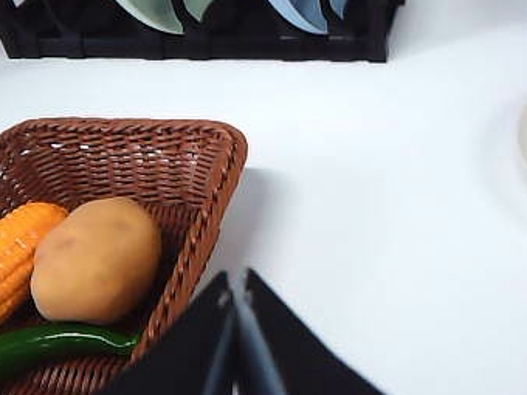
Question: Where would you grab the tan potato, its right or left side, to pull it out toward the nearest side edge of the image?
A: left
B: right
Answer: A

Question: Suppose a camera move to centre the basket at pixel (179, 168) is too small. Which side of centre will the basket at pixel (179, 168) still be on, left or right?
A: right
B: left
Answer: B

